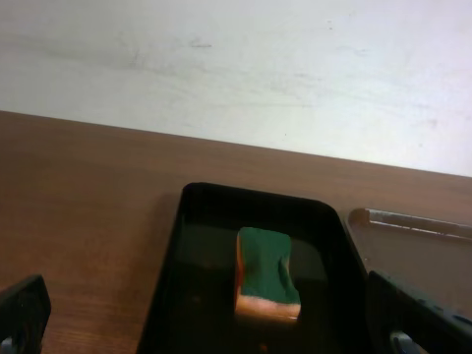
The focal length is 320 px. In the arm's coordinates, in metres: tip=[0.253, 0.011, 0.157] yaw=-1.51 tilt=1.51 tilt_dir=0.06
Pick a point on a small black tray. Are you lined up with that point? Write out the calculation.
Small black tray: at (193, 324)
Spot straight below the gripper: below the picture
Gap right in the picture ≈ 0.011 m
Gap up in the picture ≈ 0.110 m
Picture right, in the arm's axes = (cos(yaw), sin(yaw)) = (cos(-1.51), sin(-1.51)) = (0.061, -0.998)
Picture up, in the arm's axes = (-sin(yaw), cos(yaw)) = (0.998, 0.061)
Move = gap right × picture right + gap up × picture up = 0.011 × (0.061, -0.998) + 0.110 × (0.998, 0.061) = (0.110, -0.004) m
Target = tip + move = (0.253, 0.011) + (0.110, -0.004) = (0.363, 0.007) m
Distance to move = √(0.110² + (-0.004)²) = 0.110 m
Lined up (within 0.02 m)? 0.110 ≥ 0.02, so no
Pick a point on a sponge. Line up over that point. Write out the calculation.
Sponge: at (267, 295)
Spot straight below the gripper: below the picture
Gap right in the picture ≈ 0.073 m
Gap up in the picture ≈ 0.128 m
Picture right, in the arm's axes = (cos(yaw), sin(yaw)) = (cos(-1.51), sin(-1.51)) = (0.061, -0.998)
Picture up, in the arm's axes = (-sin(yaw), cos(yaw)) = (0.998, 0.061)
Move = gap right × picture right + gap up × picture up = 0.073 × (0.061, -0.998) + 0.128 × (0.998, 0.061) = (0.132, -0.065) m
Target = tip + move = (0.253, 0.011) + (0.132, -0.065) = (0.385, -0.054) m
Distance to move = √(0.132² + (-0.065)²) = 0.147 m
Lined up before moving (within 0.02 m)? 0.147 ≥ 0.02, so no
